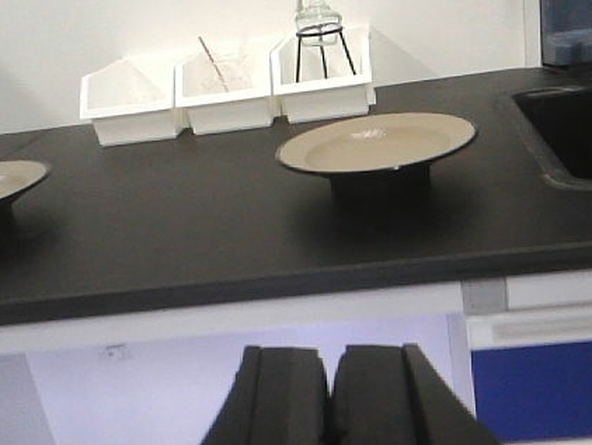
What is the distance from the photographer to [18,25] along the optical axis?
1333mm

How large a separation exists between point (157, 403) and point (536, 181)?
28.56 inches

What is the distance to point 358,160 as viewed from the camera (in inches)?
29.84

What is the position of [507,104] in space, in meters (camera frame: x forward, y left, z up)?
(1.010, -0.312, 0.174)

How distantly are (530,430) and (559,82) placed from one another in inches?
24.62

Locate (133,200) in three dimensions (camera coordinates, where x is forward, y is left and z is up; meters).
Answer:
(0.873, 0.200, 0.028)

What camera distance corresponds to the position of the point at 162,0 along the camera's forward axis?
1281 mm

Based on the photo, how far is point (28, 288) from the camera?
675 millimetres

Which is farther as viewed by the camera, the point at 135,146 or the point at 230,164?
the point at 135,146

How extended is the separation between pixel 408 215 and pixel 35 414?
766 mm

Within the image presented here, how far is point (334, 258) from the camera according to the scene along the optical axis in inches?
24.37

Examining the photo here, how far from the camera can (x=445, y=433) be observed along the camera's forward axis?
3.65 inches

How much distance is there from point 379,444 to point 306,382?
0.017m

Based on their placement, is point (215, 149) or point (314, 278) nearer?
point (314, 278)

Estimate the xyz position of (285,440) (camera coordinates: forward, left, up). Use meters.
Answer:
(0.094, 0.001, -0.029)

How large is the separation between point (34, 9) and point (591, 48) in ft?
3.258

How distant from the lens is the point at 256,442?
0.307 ft

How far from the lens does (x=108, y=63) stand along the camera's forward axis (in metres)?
1.339

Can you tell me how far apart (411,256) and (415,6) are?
29.96 inches

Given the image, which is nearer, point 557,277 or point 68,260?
point 557,277

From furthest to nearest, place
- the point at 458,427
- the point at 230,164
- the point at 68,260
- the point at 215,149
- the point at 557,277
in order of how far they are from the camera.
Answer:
the point at 215,149
the point at 230,164
the point at 68,260
the point at 557,277
the point at 458,427

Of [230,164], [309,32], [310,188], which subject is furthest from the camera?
[309,32]

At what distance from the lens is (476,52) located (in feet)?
4.078
